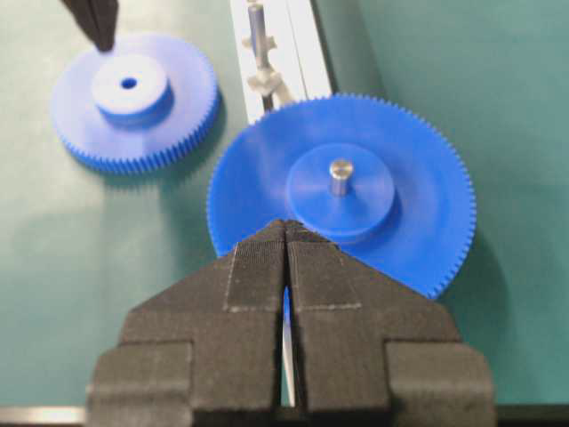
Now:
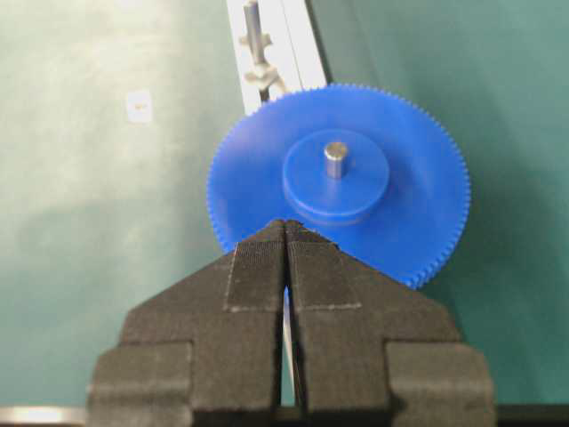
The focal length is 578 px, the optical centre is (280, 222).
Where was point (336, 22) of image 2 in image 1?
[342, 24]
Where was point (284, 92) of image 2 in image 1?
[288, 100]
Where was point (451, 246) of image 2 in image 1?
[455, 270]
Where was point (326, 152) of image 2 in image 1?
[331, 170]
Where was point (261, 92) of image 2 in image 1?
[264, 98]
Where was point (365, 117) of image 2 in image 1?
[371, 131]
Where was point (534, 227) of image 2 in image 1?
[538, 246]
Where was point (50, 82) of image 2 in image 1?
[47, 78]
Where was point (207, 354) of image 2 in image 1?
on the gripper
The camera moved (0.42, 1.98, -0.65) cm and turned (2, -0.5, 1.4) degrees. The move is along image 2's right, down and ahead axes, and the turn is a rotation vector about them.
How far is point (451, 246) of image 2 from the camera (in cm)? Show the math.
In image 1: (455, 270)
Lens distortion: small
With the camera's turn undone = (455, 270) rotated by (-2, 0.5, -1.4) degrees = (463, 286)
Disparity in y = 286 - 246 = 40 px
Pixels from centre = 286 - 222 = 64 px
Depth = (focal length * move down - pixels from centre * move ahead) / disparity = (578 * 1.98 - 64 * (-0.65)) / 40 = (1144.44 - (-41.6)) / 40 = 1186.04 / 40 = 29.7 cm
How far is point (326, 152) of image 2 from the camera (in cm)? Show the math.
In image 1: (331, 170)
Lens distortion: small
With the camera's turn undone = (331, 170) rotated by (-2, 0.5, -1.4) degrees = (335, 189)
Disparity in y = 189 - 152 = 37 px
Pixels from centre = 189 - 222 = -33 px
Depth = (focal length * move down - pixels from centre * move ahead) / disparity = (578 * 1.98 - (-33) * (-0.65)) / 37 = (1144.44 - 21.45) / 37 = 1122.99 / 37 = 30.4 cm
